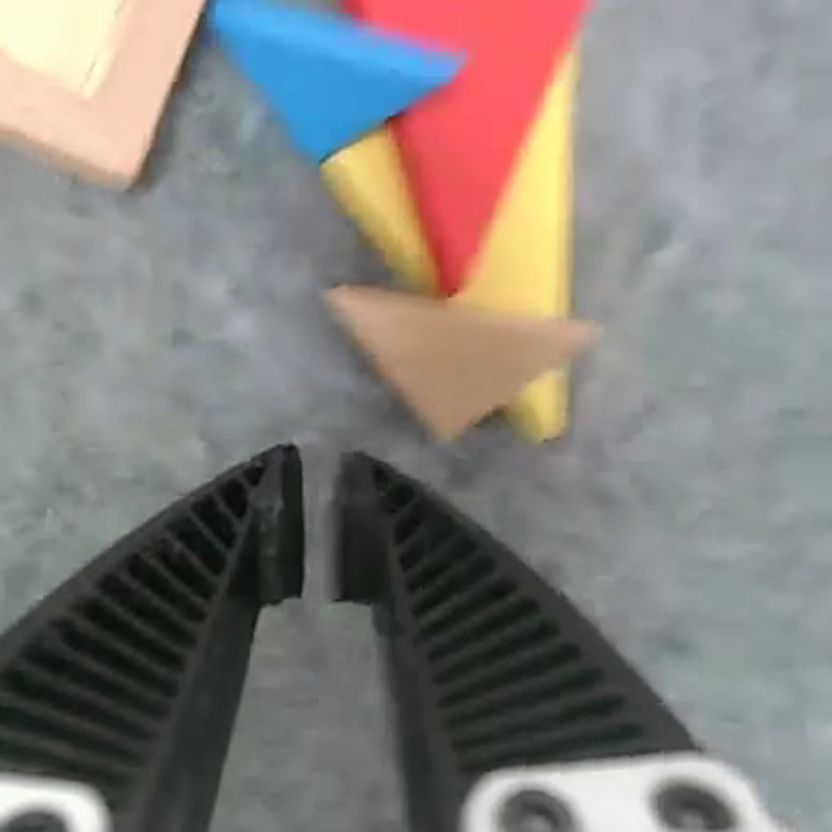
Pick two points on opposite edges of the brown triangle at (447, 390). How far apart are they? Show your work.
Actual span ≈ 2.6 cm
Endpoints: (440, 438), (461, 304)
Span in pixels = √((461 − 440)² + (438 − 304)²) = 136 px
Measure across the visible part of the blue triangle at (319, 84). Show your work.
Actual span ≈ 2.5 cm
Endpoints: (299, 147), (341, 16)
Span in pixels = √((341 − 299)² + (147 − 16)²) = 138 px
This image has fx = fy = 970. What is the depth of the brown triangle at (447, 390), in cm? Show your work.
Depth = focal length × actual span ÷ span in pixels = 970 × 2.6 ÷ 136 = 18.5 cm
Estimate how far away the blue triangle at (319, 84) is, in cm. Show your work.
Depth = focal length × actual span ÷ span in pixels = 970 × 2.5 ÷ 138 = 17.6 cm
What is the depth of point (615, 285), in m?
0.209
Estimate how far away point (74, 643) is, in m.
0.092
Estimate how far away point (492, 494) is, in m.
0.193
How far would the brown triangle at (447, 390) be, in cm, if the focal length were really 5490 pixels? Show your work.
Depth = focal length × actual span ÷ span in pixels = 5490 × 2.6 ÷ 136 = 105.0 cm
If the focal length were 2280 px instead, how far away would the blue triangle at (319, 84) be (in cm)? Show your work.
Depth = focal length × actual span ÷ span in pixels = 2280 × 2.5 ÷ 138 = 41.3 cm
